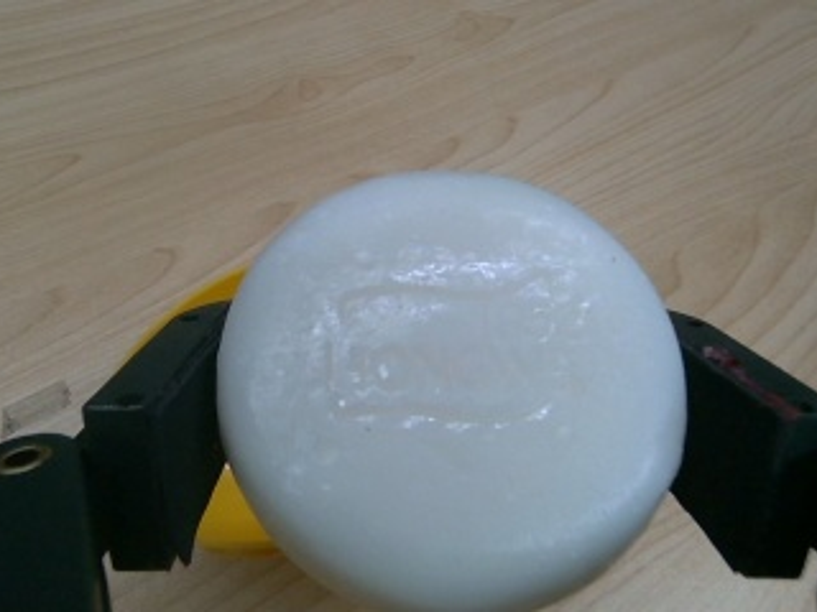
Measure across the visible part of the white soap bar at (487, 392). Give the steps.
Physical size ≈ 6.1 cm
Edges: (220, 392), (682, 392)
Size in pixels = 682 - 220 = 462 px
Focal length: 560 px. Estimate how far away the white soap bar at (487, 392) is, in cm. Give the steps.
Distance = focal length · physical size / size in pixels = 560 · 6.1 / 462 = 7.4 cm
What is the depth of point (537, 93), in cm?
27.5
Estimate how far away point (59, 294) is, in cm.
20.0
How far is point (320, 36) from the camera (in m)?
0.28
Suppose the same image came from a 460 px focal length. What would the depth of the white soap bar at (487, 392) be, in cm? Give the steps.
Distance = focal length · physical size / size in pixels = 460 · 6.1 / 462 = 6.1 cm
